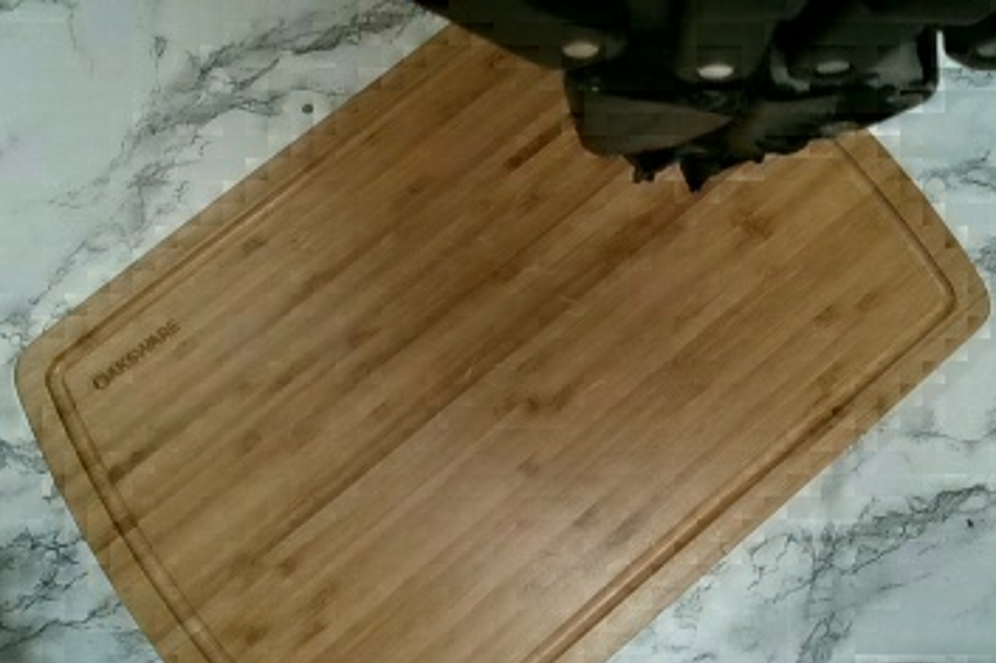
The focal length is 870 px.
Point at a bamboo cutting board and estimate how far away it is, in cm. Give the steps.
Position in the image: (500, 393)
Opposite edges: (148, 630), (761, 164)
Span in the image = sqrt((761 - 148)^2 + (630 - 164)^2) = 770 px
True span ≈ 36.9 cm
Distance from the camera = focal length * true span / span in the image = 870 * 36.9 / 770 = 41.7 cm
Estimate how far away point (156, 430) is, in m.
0.424
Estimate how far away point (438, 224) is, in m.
0.439
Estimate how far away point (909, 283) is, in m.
0.424
